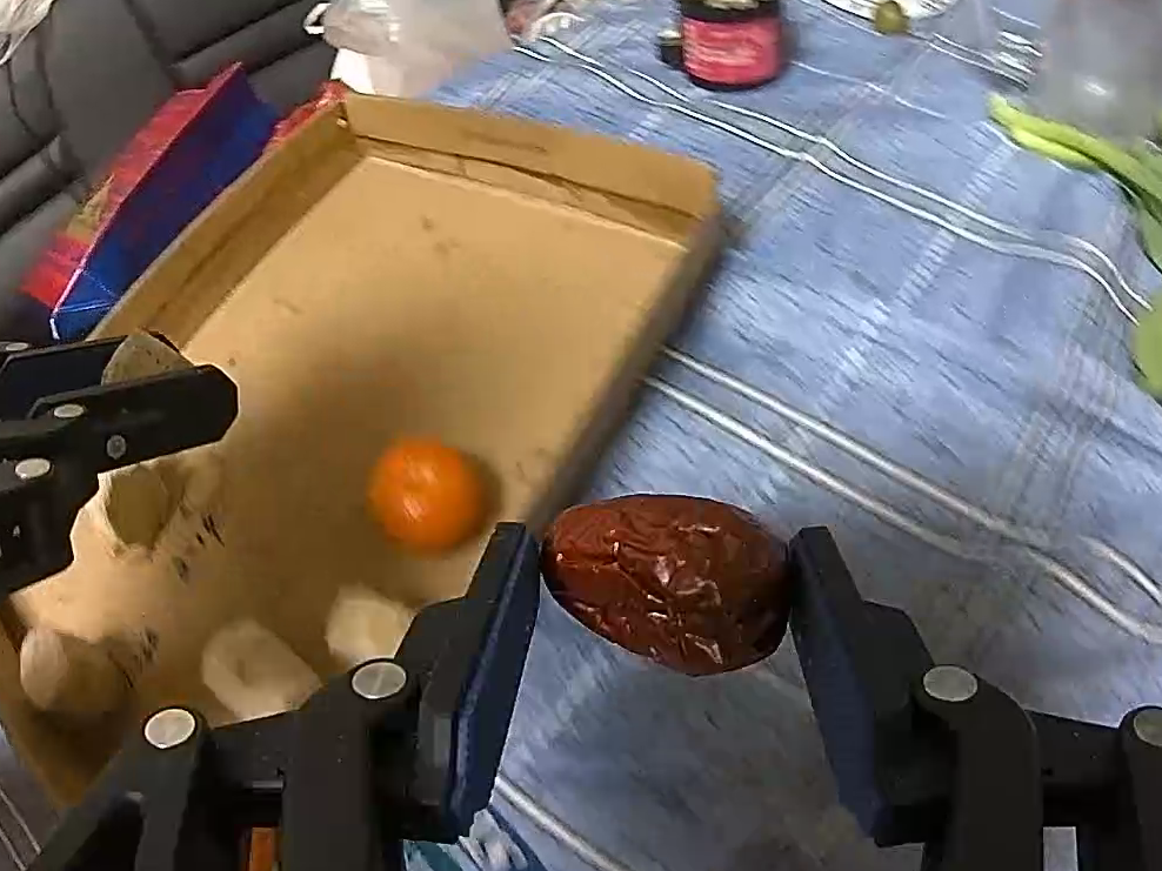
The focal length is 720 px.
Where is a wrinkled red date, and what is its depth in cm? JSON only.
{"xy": [668, 593], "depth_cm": 10.3}
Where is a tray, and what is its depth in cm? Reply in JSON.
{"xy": [539, 155], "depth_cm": 28.5}
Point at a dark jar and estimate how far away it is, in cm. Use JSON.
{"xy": [732, 34], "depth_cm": 34.0}
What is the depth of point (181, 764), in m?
0.056
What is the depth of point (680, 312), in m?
0.253
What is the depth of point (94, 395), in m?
0.117
